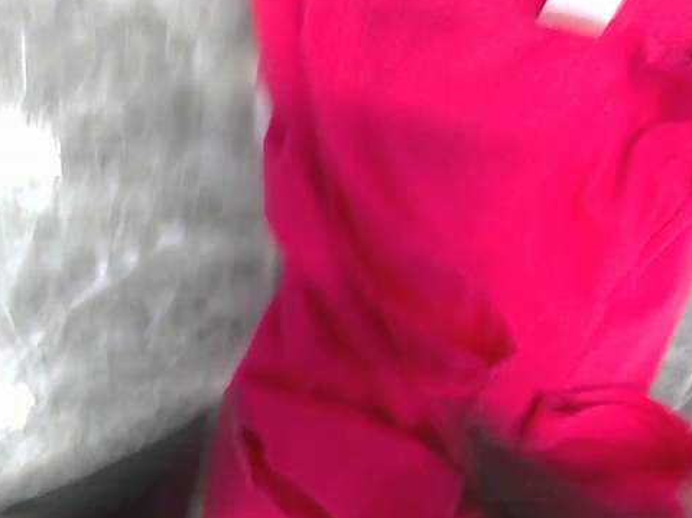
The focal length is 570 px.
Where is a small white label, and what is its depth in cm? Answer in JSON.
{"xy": [581, 10], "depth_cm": 20.0}
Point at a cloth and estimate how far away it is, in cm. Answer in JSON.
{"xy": [497, 188], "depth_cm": 20.9}
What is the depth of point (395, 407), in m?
0.203
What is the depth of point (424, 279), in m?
0.190
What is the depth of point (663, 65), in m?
0.210
